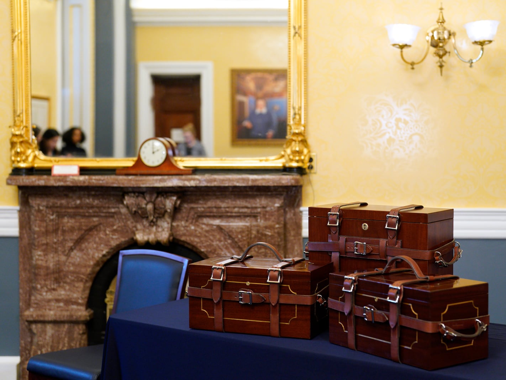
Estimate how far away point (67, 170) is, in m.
3.410
